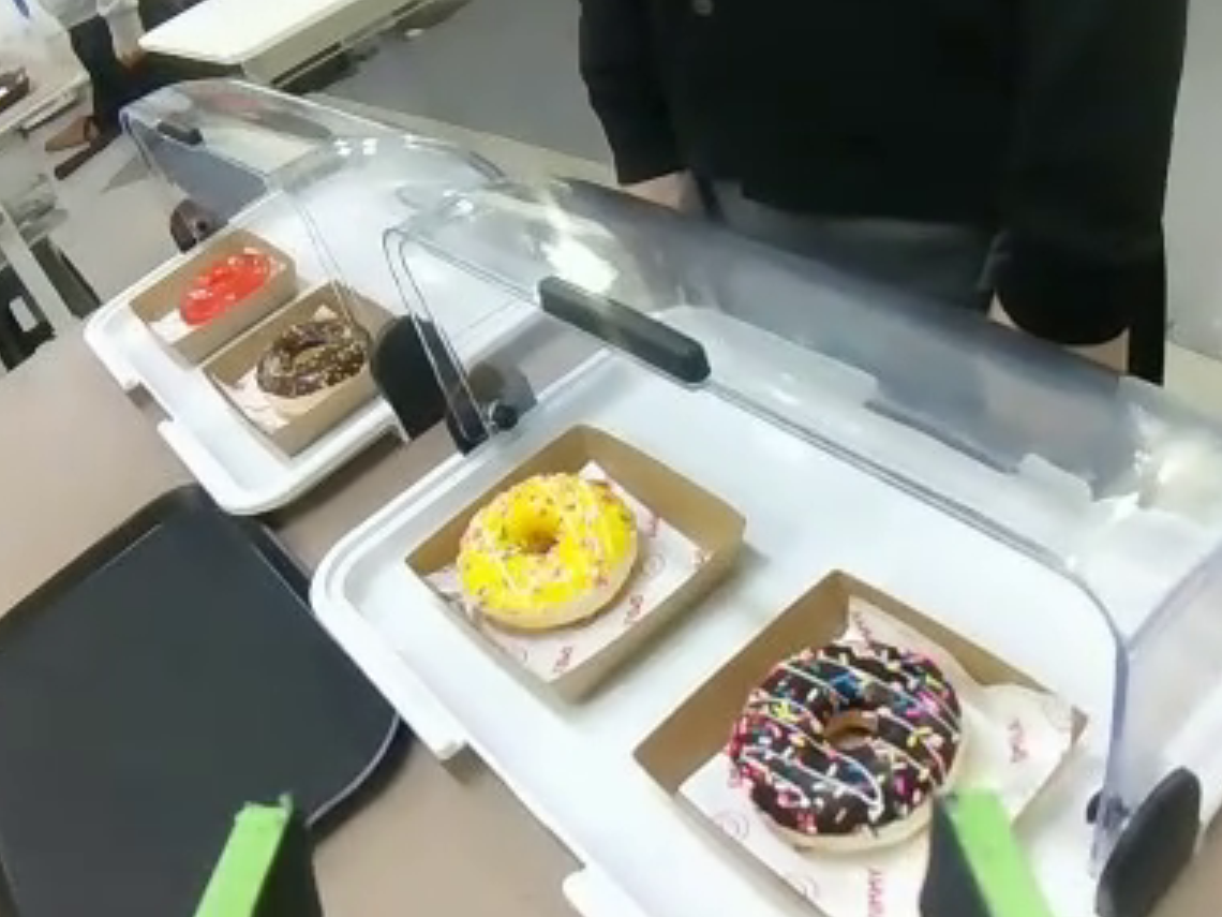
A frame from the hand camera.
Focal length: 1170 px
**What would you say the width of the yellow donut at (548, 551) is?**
approximately 92 mm

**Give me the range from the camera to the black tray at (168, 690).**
approximately 697 mm

